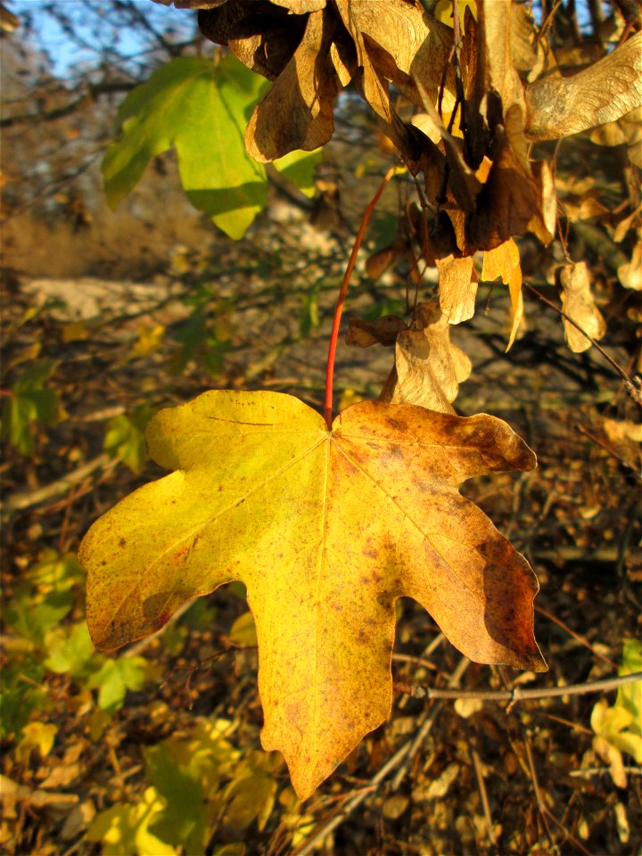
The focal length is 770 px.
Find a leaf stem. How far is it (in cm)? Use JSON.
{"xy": [343, 295], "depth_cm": 12.8}
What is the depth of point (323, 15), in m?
0.11
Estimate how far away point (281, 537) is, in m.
0.12
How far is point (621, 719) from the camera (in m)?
0.17
